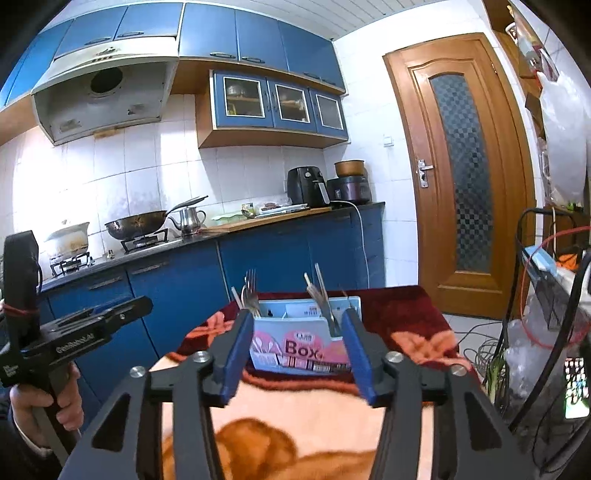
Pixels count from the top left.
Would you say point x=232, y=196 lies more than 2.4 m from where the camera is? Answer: No
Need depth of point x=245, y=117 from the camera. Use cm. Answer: 106.4
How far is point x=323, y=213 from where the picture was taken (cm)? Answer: 120.6
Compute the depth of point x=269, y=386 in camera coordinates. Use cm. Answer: 31.1
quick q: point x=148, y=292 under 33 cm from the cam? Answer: No
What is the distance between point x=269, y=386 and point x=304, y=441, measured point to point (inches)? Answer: 4.7
